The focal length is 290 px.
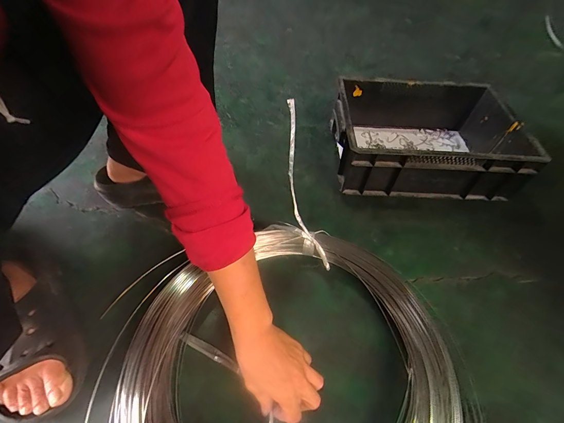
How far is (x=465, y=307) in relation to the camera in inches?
17.91

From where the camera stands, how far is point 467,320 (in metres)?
0.440

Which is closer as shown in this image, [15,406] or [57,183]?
[15,406]

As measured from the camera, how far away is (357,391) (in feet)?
1.250

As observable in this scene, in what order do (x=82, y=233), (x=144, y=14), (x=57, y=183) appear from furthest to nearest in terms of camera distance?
1. (x=57, y=183)
2. (x=82, y=233)
3. (x=144, y=14)

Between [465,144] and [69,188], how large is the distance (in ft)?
2.825

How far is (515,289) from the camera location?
0.475 m

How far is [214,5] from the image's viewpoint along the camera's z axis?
30.2cm

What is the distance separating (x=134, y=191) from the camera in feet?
1.749

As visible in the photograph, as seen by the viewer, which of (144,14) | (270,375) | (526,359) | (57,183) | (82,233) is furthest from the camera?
(57,183)

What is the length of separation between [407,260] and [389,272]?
0.098 meters

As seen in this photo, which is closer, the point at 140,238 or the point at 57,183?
the point at 140,238

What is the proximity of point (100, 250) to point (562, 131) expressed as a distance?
1.161 meters

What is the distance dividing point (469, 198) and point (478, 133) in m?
0.183

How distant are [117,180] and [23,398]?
0.331 metres

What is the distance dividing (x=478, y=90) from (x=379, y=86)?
8.08 inches

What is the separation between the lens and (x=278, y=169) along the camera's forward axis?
0.605 meters

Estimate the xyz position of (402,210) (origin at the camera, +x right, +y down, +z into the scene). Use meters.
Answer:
(0.230, -0.002, 0.559)

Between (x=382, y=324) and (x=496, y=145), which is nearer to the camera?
(x=382, y=324)

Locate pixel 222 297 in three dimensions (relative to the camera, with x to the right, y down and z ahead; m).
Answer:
(-0.064, 0.092, 0.313)

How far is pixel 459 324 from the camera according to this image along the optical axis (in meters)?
0.432

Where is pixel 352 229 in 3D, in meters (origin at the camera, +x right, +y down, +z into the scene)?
(0.130, 0.034, 0.535)

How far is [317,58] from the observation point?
90.6 cm
